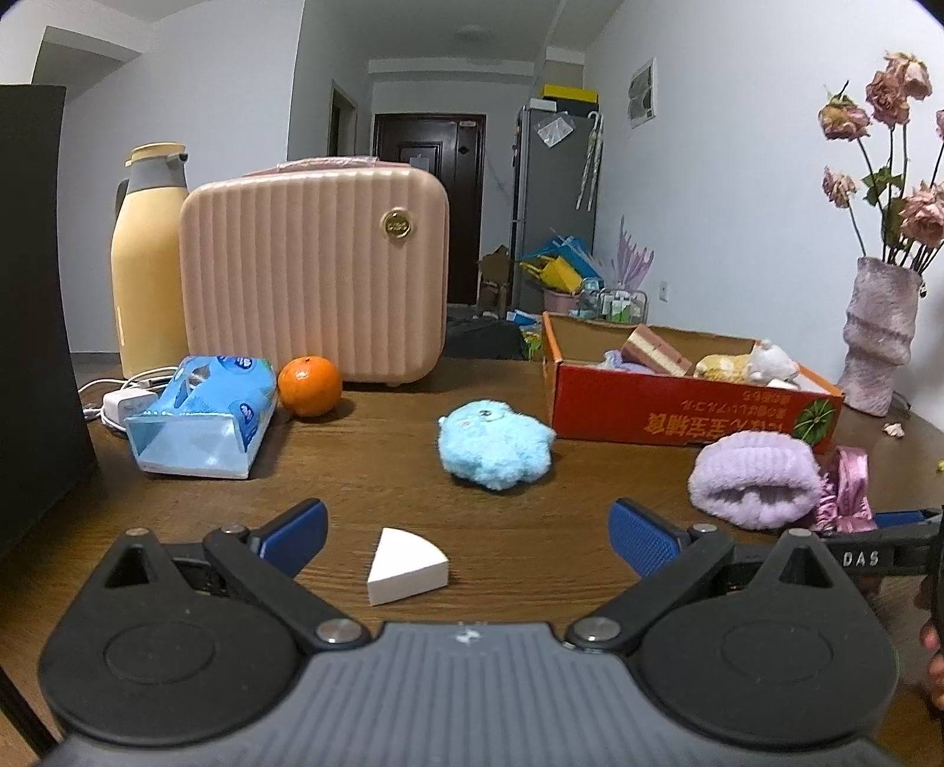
Between the white wedge sponge and the orange, which is further from where the shot was taken? Format: JSON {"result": "orange"}
How far should the jaws open to grab the blue plush toy in centimetres? No need to be exact. Format: JSON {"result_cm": 9}
distance camera the yellow thermos
(in centimetres) No need to be exact. Format: JSON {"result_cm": 41}
Distance of the blue plush toy from the lens in centimetres? No need to be exact. Format: JSON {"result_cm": 31}
Now determine: the pink ribbed case or the tissue pack, which is farther from the camera? Format: JSON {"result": "pink ribbed case"}
